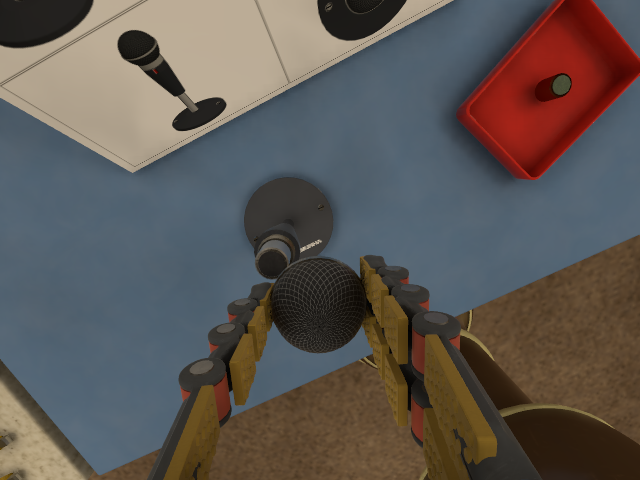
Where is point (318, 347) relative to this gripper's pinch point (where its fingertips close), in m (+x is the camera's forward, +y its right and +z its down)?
(-0.013, 0.000, 0.016)

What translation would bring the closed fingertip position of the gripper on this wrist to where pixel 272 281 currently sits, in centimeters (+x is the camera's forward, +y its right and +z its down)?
(23.9, -6.2, 1.7)

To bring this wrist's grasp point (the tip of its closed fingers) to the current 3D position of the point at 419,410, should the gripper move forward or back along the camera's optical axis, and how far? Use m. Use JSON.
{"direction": "back", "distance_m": 0.062}

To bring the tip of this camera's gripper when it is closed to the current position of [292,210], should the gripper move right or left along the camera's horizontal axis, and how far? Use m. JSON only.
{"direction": "left", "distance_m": 0.032}

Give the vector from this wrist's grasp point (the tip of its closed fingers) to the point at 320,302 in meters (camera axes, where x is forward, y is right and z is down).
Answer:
(-0.019, 0.001, -0.007)

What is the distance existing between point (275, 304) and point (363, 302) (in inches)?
1.78

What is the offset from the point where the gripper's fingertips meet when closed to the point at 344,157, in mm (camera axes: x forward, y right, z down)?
(205, 30, -136)

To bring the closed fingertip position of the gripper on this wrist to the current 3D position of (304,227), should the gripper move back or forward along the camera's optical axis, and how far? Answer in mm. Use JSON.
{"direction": "forward", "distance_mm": 205}

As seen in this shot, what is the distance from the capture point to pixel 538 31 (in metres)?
0.341

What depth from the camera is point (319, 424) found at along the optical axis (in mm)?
1414

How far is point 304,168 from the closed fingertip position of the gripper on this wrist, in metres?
0.242

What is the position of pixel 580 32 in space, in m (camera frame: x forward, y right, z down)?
(0.342, 0.289, -0.230)

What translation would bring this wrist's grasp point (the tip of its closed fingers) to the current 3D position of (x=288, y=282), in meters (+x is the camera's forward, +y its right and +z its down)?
(-0.010, -0.015, -0.015)

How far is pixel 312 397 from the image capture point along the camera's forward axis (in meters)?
1.380

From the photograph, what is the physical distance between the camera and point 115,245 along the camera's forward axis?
387 millimetres

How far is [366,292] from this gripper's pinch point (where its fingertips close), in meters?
0.027

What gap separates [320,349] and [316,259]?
45mm

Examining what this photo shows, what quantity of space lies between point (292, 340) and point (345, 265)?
47 mm

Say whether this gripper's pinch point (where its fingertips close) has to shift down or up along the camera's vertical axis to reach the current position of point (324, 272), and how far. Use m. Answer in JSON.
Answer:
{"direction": "up", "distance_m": 0.021}

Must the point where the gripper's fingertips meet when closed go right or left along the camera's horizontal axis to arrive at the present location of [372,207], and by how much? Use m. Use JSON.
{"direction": "right", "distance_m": 0.066}
